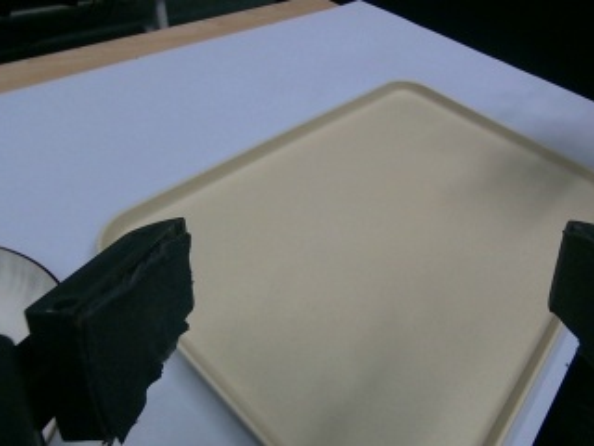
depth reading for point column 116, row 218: 277 millimeters
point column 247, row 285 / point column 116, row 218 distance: 100 millimeters
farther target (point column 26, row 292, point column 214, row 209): Point column 214, row 209
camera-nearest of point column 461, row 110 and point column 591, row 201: Point column 591, row 201
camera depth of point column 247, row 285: 261 millimeters
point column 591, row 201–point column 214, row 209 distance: 335 millimeters
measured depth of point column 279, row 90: 438 millimeters
